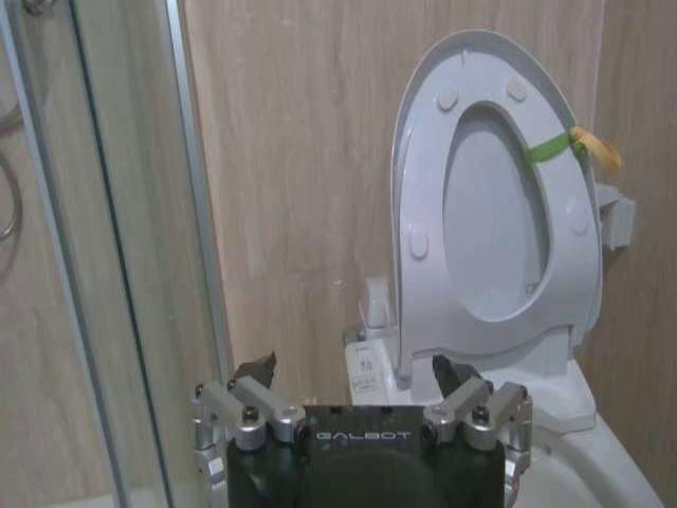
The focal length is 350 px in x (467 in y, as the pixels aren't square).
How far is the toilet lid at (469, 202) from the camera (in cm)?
64.3
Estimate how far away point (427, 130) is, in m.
0.62
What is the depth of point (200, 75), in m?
0.84
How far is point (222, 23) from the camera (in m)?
0.82
